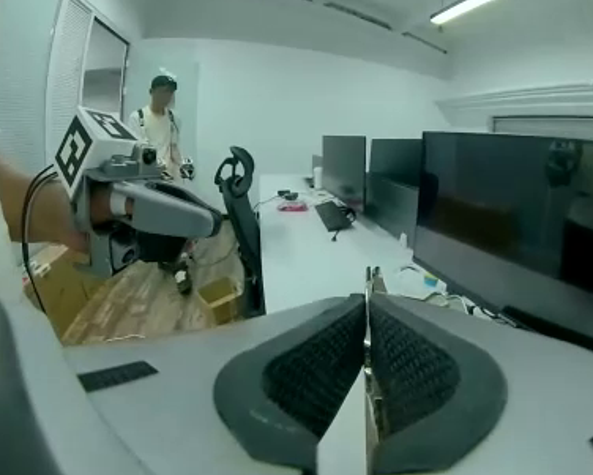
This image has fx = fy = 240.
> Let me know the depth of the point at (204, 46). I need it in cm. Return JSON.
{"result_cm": 254.0}
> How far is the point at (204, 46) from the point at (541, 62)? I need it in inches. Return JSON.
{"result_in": 183.2}
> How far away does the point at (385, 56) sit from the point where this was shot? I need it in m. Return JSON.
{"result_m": 2.876}
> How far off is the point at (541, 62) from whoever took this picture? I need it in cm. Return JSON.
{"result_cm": 144.6}
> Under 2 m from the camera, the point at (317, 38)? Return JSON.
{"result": false}
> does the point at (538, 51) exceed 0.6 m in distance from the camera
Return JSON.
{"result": true}
